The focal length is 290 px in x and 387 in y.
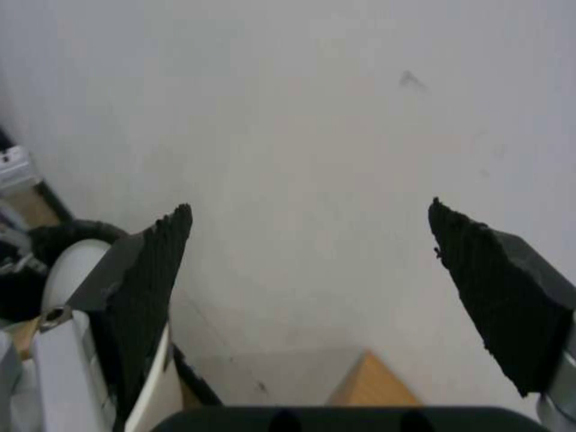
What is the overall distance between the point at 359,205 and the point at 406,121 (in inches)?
3.89

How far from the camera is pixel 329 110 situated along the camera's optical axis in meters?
0.373

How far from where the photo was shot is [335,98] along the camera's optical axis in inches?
14.41

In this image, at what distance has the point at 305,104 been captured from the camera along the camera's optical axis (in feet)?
1.274

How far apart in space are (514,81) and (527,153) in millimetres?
54

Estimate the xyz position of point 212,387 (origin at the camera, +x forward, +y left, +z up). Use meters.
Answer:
(0.719, 0.184, -0.314)

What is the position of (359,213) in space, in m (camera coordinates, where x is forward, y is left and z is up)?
(0.393, -0.096, 0.004)

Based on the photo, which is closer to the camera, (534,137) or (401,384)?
(534,137)

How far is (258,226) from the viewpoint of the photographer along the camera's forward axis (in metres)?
0.492

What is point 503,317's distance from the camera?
0.297 feet

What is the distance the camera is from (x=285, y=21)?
37.0 centimetres

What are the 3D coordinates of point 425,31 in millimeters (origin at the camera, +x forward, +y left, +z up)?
(299, -142, 144)

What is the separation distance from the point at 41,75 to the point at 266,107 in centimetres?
66.0

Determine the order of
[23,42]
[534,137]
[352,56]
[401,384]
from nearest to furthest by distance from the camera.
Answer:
[534,137]
[352,56]
[401,384]
[23,42]

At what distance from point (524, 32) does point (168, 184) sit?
560 mm

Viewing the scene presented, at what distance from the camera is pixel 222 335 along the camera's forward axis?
2.089 feet

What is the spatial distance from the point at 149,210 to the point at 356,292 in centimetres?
46.9

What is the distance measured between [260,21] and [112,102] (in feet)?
1.283

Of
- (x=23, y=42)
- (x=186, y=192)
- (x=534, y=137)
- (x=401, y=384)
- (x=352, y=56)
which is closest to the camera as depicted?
(x=534, y=137)

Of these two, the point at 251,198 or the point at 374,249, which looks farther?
the point at 251,198

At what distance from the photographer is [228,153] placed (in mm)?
480

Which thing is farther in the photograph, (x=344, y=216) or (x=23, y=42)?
(x=23, y=42)

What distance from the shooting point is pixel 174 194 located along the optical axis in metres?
0.583
